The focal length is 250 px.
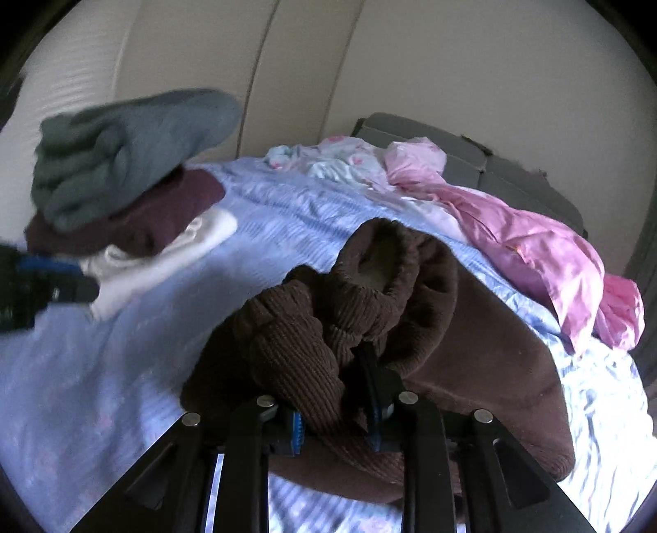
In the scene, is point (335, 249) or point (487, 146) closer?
point (335, 249)

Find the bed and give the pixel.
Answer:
[102,389]

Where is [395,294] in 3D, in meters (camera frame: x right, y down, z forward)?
(0.031, 0.006, 0.124)

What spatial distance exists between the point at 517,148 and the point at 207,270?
80.03 inches

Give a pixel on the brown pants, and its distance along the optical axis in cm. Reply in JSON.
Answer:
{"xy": [410, 328], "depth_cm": 13.0}

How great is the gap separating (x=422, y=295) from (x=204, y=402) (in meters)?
0.15

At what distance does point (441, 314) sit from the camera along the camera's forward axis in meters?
0.13

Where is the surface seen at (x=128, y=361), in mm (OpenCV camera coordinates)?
(-179, 69, 160)

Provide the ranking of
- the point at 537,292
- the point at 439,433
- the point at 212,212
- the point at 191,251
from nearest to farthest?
the point at 439,433 < the point at 191,251 < the point at 212,212 < the point at 537,292

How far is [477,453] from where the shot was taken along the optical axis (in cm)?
5.0

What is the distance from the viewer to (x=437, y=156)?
91.6 centimetres

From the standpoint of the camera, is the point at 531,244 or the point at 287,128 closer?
the point at 531,244

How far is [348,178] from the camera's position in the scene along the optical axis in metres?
0.70

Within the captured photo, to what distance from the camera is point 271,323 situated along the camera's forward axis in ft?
0.33

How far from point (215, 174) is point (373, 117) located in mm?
1530

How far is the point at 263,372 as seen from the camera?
91 millimetres

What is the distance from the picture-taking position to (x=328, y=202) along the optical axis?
1.556 ft

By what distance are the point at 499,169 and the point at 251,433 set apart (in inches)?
73.88

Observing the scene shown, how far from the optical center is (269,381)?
0.09m
